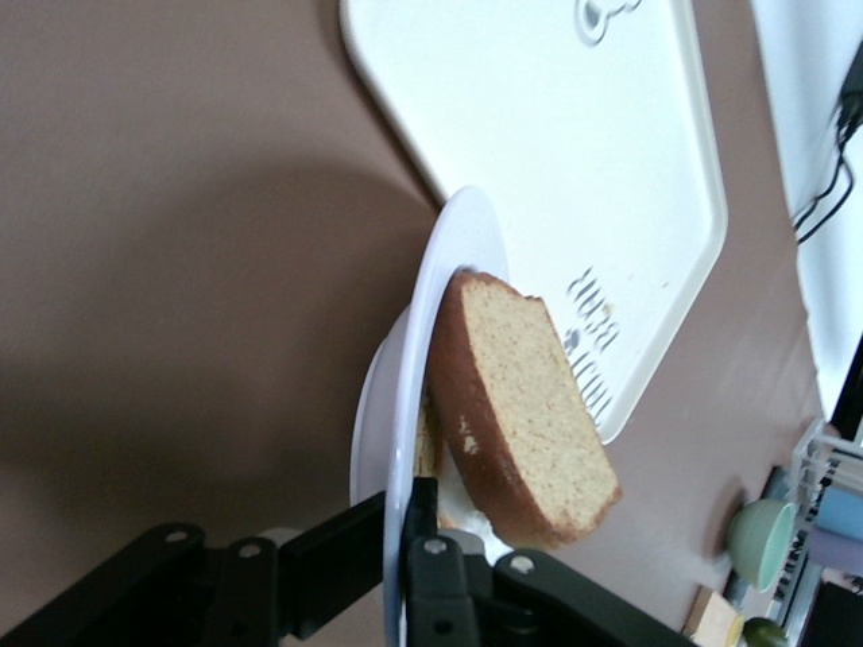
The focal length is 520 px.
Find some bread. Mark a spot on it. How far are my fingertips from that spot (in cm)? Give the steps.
Where the fingertips would meet: at (403, 526), depth ~ 16.4 cm
Bread: at (517, 425), depth ~ 17.4 cm
Ahead = object depth - fingertip depth = 17.4 - 16.4 = 1.0 cm
Right of the fingertips ~ 3.7 cm
Down from the fingertips ~ -3.0 cm
Total distance = sqrt(ahead**2 + right**2 + down**2) = sqrt(1.0**2 + 3.7**2 + (-3.0)**2) = 4.9 cm
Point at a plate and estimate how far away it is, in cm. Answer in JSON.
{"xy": [465, 241], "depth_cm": 19.6}
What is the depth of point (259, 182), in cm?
20.7
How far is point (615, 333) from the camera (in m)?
0.417
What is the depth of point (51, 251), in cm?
16.6
